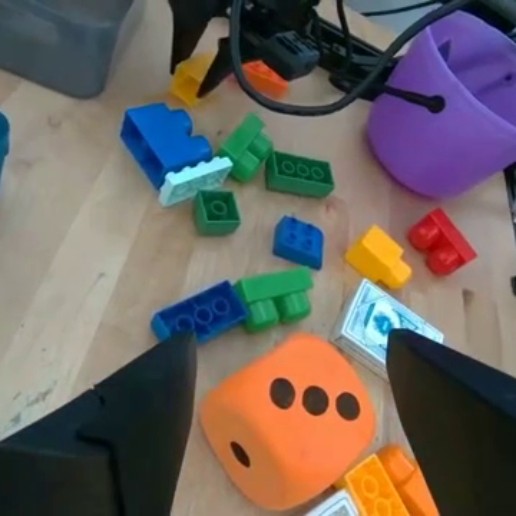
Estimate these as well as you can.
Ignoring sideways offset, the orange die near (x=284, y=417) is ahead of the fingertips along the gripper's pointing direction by 11.7 cm.
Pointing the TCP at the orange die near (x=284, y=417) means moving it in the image down.
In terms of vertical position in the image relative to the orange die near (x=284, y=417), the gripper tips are further up.
